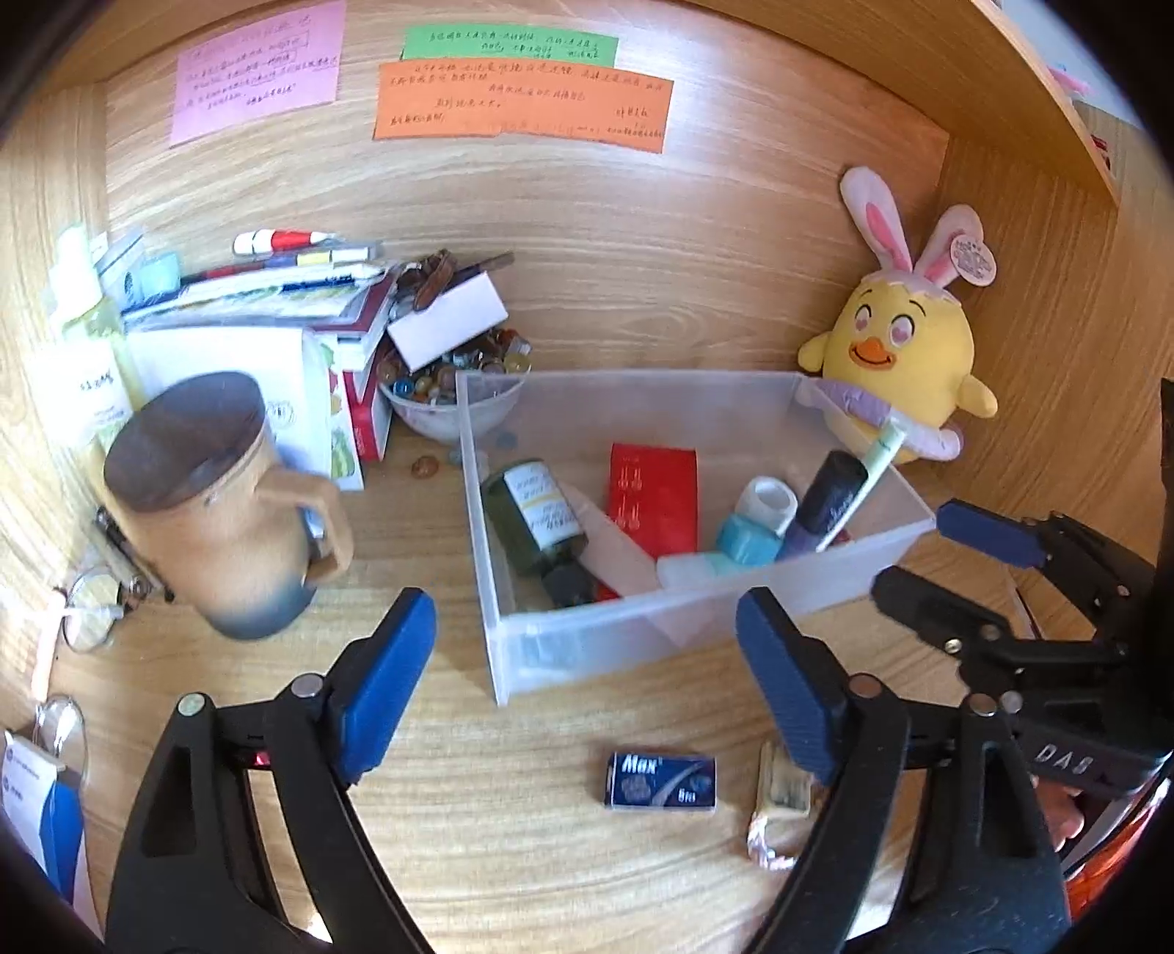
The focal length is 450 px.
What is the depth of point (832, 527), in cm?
22.1
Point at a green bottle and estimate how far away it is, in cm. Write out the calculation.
Pixel: (536, 525)
Opposite edges: (507, 555), (577, 520)
Span in pixels = √((577 − 507)² + (555 − 520)²) = 78 px
True span ≈ 3.9 cm
Depth = focal length × true span / span in pixels = 450 × 3.9 / 78 = 22.5 cm
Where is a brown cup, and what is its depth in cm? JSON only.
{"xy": [205, 494], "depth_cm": 12.5}
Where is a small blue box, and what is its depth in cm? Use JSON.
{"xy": [642, 780], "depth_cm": 16.3}
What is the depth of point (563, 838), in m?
0.145
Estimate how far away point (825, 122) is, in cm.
25.9
